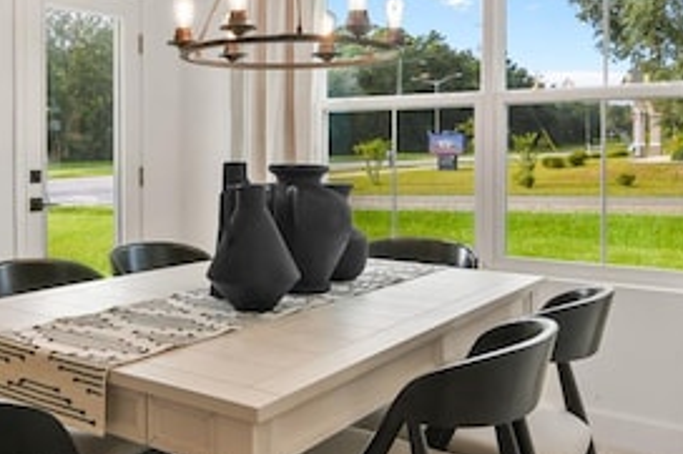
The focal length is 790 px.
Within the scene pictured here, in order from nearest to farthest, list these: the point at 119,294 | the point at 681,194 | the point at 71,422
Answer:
1. the point at 71,422
2. the point at 119,294
3. the point at 681,194

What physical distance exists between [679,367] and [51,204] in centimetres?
282

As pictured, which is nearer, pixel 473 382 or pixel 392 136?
pixel 473 382

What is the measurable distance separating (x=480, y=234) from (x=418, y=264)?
104 cm

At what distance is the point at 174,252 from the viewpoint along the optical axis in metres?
3.03

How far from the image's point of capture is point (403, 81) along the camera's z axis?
3982mm

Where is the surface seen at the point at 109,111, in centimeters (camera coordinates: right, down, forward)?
(-127, -63, 412)

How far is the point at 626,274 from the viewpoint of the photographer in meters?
3.60

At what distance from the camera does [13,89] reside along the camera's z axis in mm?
3509

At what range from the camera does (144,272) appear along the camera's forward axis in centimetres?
269

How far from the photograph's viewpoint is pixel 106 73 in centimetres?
408

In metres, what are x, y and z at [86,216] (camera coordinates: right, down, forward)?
(-1.35, -0.05, 4.02)

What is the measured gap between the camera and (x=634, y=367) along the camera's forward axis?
354 centimetres

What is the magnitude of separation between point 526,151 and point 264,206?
2.06m

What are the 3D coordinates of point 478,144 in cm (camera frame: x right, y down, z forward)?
(60, -39, 381)

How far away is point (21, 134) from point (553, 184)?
245cm

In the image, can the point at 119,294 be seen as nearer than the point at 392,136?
Yes

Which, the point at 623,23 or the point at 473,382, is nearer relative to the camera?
the point at 473,382

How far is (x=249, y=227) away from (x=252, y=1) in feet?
7.86

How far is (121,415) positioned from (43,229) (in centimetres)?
250

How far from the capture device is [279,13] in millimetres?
3949

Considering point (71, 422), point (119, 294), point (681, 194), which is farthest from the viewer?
point (681, 194)

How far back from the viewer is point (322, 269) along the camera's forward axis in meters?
2.20
